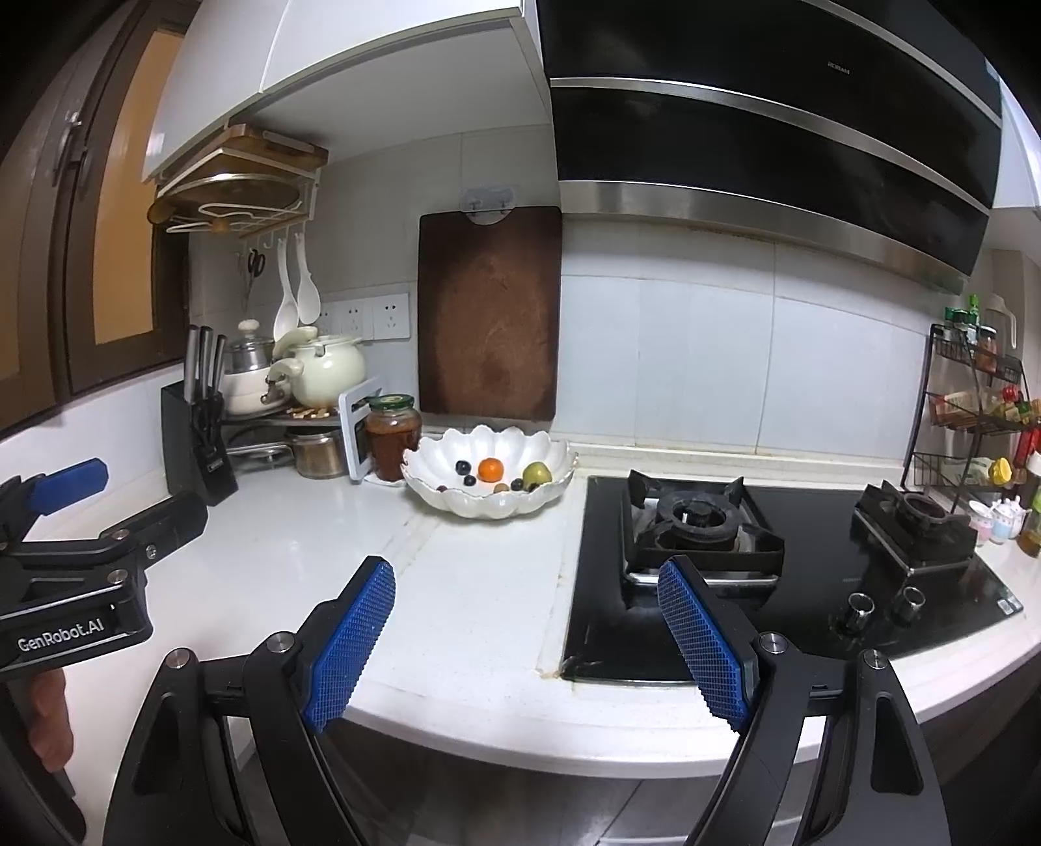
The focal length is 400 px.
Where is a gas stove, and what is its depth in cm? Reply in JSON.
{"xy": [840, 571], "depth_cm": 40.5}
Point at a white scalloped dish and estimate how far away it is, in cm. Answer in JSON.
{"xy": [428, 468], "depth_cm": 68.1}
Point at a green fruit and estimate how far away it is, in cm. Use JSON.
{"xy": [540, 471], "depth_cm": 63.4}
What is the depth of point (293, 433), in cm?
67.0
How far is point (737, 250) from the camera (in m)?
0.581
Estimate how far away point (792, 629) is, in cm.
33.1
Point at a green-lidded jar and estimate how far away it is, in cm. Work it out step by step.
Pixel: (392, 424)
Edge pixels: (392, 394), (392, 481)
Span in the image = 481 - 394 = 87 px
Real span ≈ 15.5 cm
Distance from the camera = focal length * real span / span in the image = 400 * 15.5 / 87 = 71.3 cm
